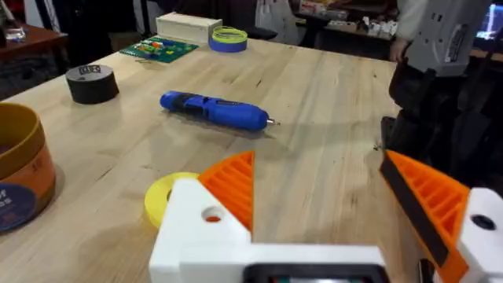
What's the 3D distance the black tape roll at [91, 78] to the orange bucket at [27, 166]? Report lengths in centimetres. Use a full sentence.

The distance of the black tape roll at [91, 78] from the orange bucket at [27, 166] is about 29.9 cm.

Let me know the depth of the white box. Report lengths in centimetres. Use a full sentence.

The photo places the white box at a depth of 91.8 cm.

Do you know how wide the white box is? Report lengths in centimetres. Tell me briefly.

Width-wise, the white box comes in at 8.0 cm.

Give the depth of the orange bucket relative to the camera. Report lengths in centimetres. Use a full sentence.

From where the picture was taken, the orange bucket is about 30.1 cm away.

